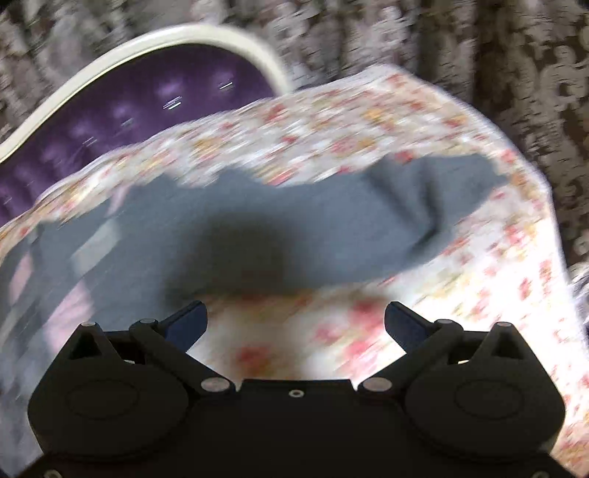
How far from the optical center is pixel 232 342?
167 mm

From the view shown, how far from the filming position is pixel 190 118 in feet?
1.398

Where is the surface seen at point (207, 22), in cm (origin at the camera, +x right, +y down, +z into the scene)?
(-16.4, -39.5, 35.6)

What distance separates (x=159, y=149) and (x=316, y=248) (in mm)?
300

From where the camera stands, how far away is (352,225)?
0.212 m

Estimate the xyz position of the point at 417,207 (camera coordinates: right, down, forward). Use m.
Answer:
(0.095, -0.027, 0.205)

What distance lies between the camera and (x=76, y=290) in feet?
0.632

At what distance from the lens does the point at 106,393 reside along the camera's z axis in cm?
4.3

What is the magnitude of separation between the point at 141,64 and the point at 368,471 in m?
0.538

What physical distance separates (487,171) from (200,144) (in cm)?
36.9

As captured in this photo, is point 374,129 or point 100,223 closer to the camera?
point 100,223

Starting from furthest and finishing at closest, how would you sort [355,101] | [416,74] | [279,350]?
[416,74], [355,101], [279,350]

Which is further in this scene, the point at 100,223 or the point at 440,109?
the point at 440,109

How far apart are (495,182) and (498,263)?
11.3 cm

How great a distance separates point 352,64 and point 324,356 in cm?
54.6

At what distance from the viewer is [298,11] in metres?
0.372

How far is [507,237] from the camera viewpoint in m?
0.198

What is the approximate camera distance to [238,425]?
0.145 feet

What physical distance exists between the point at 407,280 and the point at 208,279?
0.475ft

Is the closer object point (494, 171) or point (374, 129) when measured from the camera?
point (494, 171)

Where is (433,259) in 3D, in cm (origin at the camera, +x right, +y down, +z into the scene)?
(10.3, 1.4, 19.1)

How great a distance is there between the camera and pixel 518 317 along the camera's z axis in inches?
6.72

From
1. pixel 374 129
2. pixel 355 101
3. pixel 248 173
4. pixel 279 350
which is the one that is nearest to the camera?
pixel 279 350
